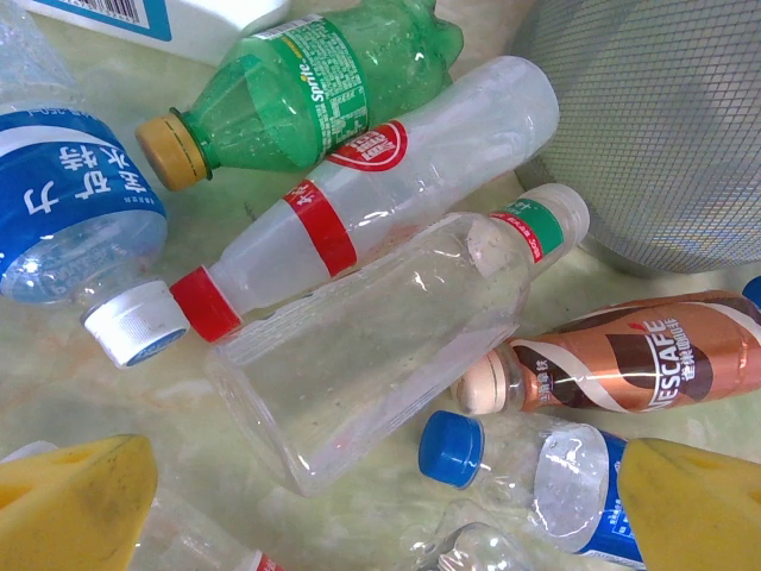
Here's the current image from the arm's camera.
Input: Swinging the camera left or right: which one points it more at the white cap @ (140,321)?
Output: Left.
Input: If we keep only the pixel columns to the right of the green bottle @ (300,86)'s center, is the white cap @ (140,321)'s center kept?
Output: No.
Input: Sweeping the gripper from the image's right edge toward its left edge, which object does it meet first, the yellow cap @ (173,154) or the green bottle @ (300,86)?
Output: The green bottle.
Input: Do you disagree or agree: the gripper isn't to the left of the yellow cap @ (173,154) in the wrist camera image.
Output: Agree.
